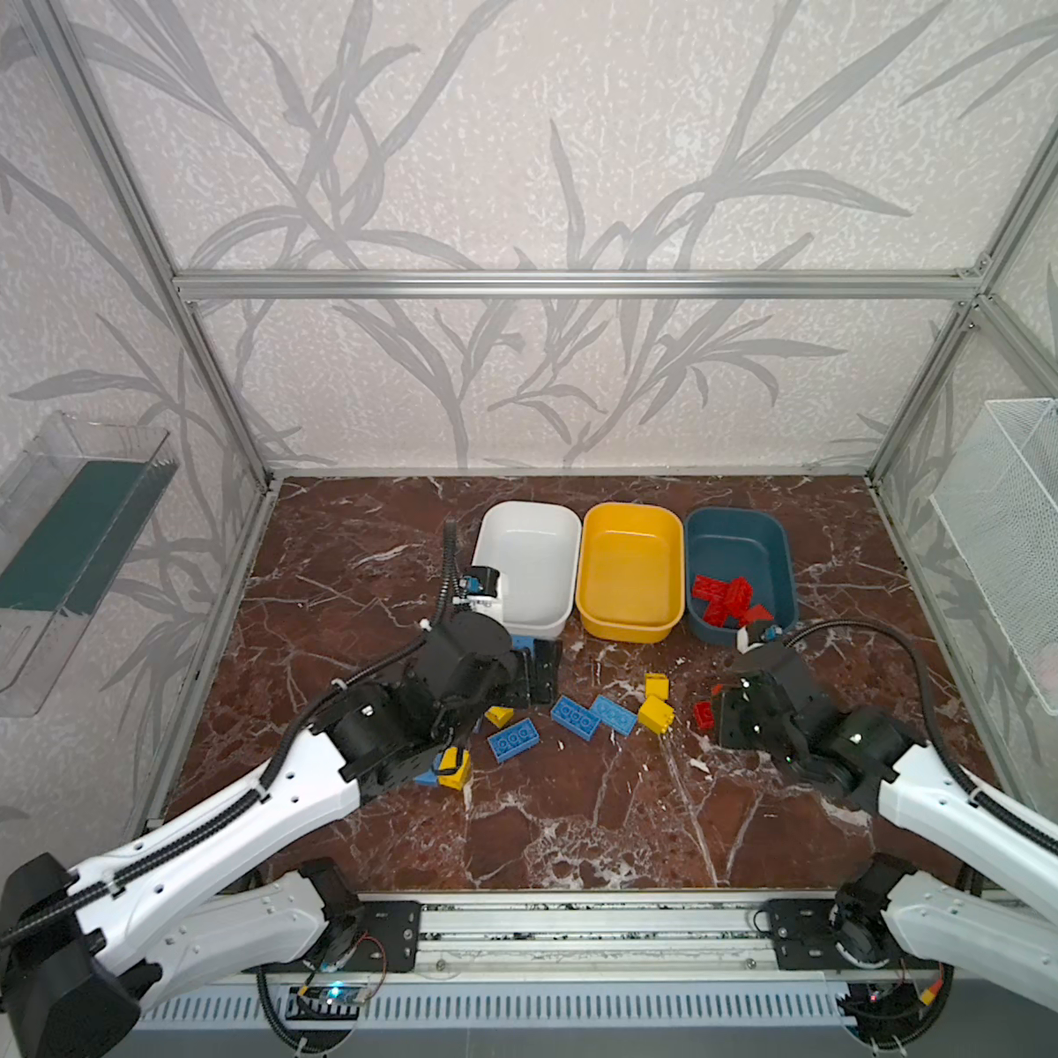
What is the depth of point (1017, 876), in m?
0.47
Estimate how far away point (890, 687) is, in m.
0.96
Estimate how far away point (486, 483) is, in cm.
122.0
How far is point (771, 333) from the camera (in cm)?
105.3
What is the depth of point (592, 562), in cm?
109.1
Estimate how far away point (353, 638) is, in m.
1.01
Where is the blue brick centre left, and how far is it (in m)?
(572, 715), 0.907 m
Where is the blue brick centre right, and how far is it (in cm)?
(605, 710), 93.0 cm
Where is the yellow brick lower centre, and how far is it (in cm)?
(655, 711), 90.3 cm
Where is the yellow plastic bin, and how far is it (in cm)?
(631, 559), 108.5 cm
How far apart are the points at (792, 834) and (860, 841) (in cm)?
8.6
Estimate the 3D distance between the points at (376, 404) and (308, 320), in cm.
18.3
